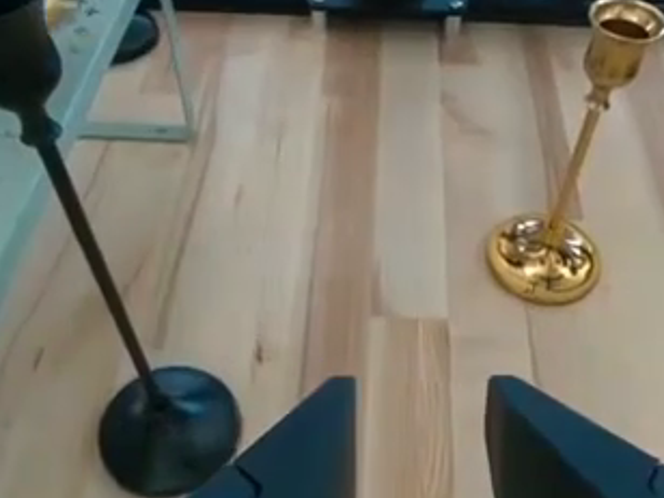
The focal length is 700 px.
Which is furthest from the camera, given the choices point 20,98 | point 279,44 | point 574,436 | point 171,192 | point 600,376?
point 279,44

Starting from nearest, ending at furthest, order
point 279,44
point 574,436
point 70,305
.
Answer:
point 574,436
point 70,305
point 279,44

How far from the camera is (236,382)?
14.74 inches

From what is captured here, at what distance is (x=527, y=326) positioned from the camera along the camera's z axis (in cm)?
39.5

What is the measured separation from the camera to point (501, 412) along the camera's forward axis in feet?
0.302

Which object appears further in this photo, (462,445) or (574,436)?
(462,445)

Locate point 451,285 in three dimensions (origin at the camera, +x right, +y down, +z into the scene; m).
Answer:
(0.072, 0.022, 0.415)

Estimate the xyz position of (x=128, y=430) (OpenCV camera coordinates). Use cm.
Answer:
(-10.0, 8.9, 34.1)

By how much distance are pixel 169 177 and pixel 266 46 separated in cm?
16.1

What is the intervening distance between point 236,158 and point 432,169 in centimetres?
13.5

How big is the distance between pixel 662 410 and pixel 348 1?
1.282ft

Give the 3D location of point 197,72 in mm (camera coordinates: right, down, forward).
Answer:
(-104, -136, 553)

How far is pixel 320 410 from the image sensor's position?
0.090 m

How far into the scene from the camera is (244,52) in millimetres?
568

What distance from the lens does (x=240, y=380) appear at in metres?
0.375

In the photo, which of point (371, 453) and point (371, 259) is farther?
point (371, 259)

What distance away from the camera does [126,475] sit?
1.099ft

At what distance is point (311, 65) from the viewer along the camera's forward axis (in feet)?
1.828

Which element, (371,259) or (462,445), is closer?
(462,445)

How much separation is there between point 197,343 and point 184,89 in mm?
173

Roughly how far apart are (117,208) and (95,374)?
0.124m

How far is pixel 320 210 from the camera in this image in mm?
456

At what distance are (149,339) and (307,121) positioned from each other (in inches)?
8.01
